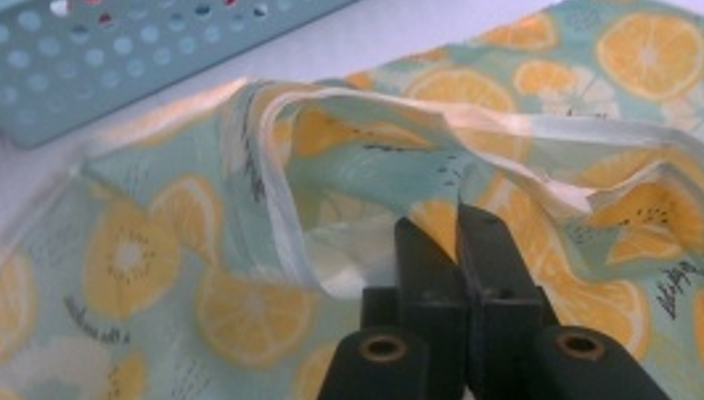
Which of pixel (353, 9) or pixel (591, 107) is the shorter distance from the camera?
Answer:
Pixel (591, 107).
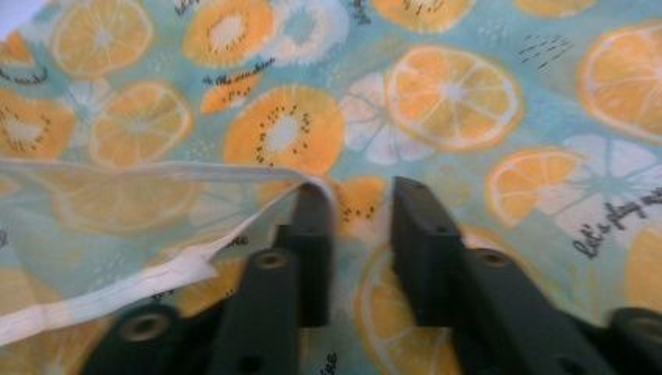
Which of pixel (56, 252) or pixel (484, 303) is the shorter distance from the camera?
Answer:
Pixel (484, 303).
